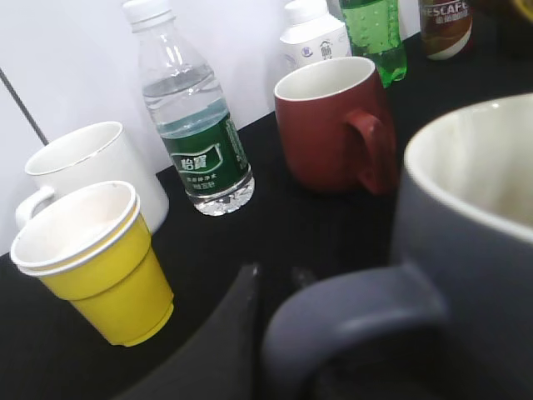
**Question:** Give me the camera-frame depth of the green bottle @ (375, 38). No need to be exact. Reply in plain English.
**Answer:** Seen from the camera, the green bottle @ (375, 38) lies at a depth of 44 cm.

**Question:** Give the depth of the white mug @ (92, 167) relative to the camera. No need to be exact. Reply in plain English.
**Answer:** In this image, the depth of the white mug @ (92, 167) is roughly 30 cm.

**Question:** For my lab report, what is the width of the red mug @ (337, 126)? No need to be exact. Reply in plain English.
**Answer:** In reality, the red mug @ (337, 126) is 8 cm wide.

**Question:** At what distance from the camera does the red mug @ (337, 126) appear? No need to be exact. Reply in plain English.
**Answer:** The red mug @ (337, 126) sits 28 cm from the camera.

